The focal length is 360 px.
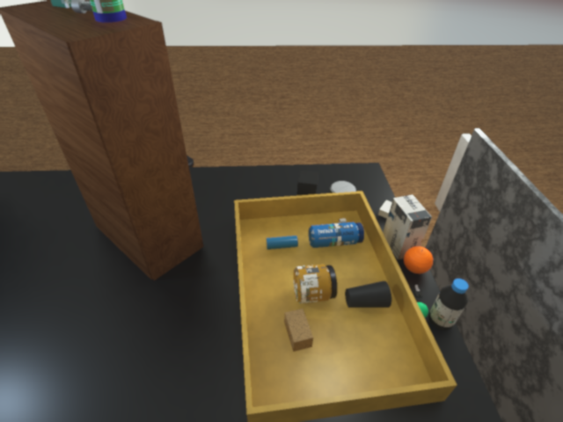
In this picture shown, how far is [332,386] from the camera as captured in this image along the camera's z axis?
2.456ft

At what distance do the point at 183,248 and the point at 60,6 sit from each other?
0.600m

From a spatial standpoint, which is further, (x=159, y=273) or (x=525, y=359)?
(x=525, y=359)

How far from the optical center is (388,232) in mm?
1040

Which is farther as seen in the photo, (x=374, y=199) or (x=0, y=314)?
(x=374, y=199)

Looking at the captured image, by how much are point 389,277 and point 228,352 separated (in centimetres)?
44.8

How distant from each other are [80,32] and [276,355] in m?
0.724

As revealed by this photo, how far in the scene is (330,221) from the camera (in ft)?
3.699

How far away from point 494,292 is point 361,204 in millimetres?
586

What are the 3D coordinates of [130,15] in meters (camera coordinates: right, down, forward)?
(-0.287, -0.372, 0.681)

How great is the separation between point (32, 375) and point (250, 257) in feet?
1.804

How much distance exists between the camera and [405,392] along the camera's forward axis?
2.207ft

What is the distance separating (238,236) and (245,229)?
0.406 ft

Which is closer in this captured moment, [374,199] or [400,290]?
[400,290]

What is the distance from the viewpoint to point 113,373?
76.5cm

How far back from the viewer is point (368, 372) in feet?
2.532

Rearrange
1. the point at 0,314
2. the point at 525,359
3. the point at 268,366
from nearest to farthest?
the point at 268,366, the point at 0,314, the point at 525,359

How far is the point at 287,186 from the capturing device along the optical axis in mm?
1260

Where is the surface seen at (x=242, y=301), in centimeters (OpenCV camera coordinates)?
(-8.9, 20.5, 81.7)

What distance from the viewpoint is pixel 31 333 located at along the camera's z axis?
82.9 centimetres

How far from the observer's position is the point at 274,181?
4.207 feet

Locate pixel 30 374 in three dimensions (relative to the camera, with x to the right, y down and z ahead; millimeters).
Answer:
(-532, 346, 760)

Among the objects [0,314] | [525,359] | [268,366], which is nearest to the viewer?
[268,366]
